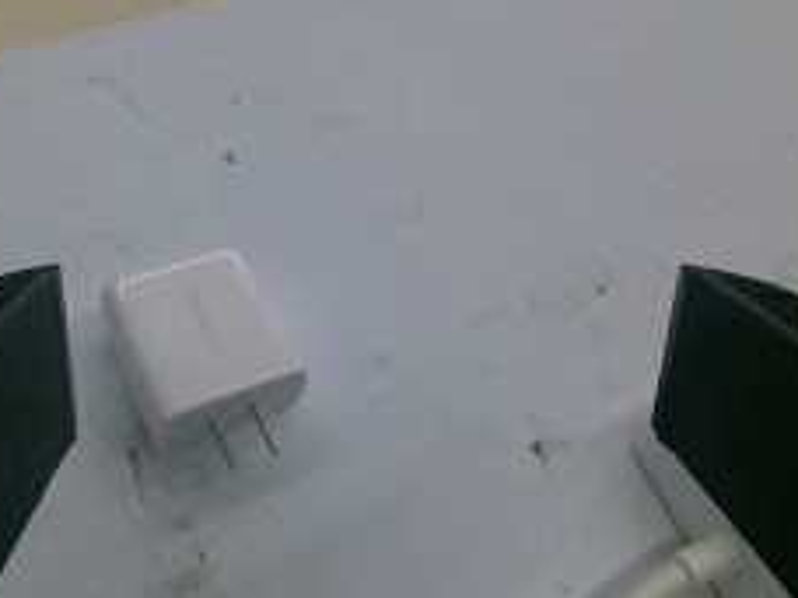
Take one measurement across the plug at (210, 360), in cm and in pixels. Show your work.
True size ≈ 4.6 cm
Edge pixels: (131, 391), (282, 333)
Apparent size = √((282 − 131)² + (391 − 333)²) = 162 px
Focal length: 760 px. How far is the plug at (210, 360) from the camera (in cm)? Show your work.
Distance = focal length × true size ÷ apparent size = 760 × 4.6 ÷ 162 = 21.6 cm
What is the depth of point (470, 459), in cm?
23.5
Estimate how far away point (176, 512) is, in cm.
21.3
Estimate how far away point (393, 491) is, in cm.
22.5
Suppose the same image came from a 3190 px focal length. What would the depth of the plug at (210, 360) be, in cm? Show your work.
Distance = focal length × true size ÷ apparent size = 3190 × 4.6 ÷ 162 = 90.6 cm
